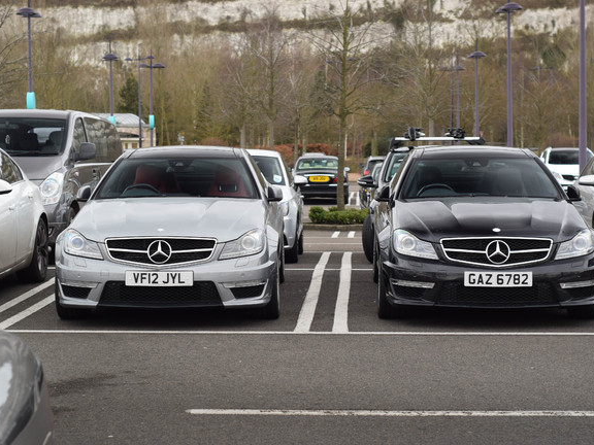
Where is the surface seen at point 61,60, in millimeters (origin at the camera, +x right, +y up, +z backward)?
(-16946, 11681, -77042)

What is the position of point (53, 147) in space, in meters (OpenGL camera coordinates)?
(-3.31, 1.01, -14.52)

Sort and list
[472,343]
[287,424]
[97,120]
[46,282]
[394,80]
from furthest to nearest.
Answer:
[394,80] > [97,120] > [46,282] > [472,343] > [287,424]

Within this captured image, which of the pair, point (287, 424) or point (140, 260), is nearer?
point (287, 424)

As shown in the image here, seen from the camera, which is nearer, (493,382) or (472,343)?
(493,382)

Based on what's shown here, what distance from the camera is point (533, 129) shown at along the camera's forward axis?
2676 inches

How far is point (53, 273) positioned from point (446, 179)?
5.17 metres

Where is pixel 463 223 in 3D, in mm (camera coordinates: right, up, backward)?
(1315, -4, -8425)

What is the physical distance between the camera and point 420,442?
16.0 feet

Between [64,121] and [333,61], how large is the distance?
13.9 metres

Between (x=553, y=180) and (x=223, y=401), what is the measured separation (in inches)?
200

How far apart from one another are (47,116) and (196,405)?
10.1 m

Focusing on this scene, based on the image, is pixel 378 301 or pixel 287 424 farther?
pixel 378 301

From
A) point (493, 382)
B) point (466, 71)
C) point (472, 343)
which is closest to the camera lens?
point (493, 382)

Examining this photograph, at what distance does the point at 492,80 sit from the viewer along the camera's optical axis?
72313 mm

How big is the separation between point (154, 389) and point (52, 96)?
219 ft

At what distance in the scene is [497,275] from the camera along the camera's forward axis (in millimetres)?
8072

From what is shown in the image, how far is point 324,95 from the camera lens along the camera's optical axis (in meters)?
57.0

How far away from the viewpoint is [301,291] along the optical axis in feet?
35.4

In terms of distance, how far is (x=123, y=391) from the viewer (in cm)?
601

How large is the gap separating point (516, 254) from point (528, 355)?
1.22m

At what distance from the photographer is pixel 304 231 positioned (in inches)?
909

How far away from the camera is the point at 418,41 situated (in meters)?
57.1
